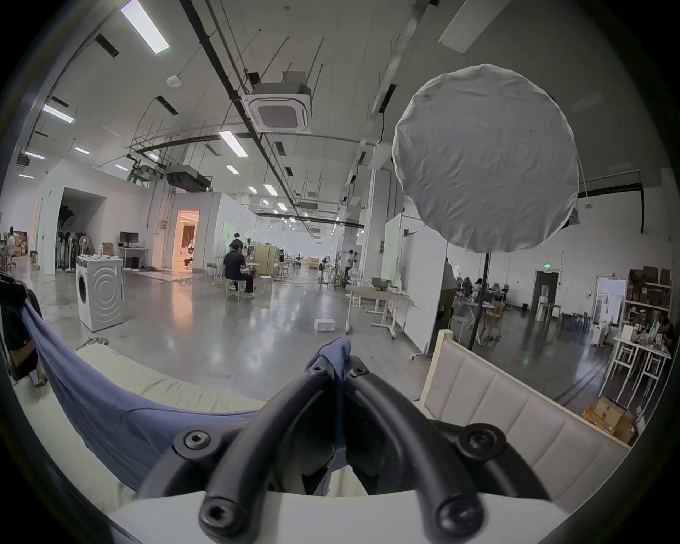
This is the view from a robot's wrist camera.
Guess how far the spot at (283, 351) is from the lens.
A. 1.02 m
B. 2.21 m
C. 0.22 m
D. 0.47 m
B

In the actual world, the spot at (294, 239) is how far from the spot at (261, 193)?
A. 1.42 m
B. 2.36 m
B

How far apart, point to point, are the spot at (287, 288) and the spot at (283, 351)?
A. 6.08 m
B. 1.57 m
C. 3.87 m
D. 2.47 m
C

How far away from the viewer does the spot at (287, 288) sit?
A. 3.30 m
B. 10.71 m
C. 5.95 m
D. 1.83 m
C

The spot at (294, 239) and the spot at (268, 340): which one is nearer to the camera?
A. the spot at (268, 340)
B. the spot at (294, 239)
A

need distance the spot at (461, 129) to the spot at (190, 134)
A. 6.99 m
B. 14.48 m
A

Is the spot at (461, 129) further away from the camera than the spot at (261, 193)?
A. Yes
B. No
B

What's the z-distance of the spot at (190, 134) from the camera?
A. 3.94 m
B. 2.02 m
A

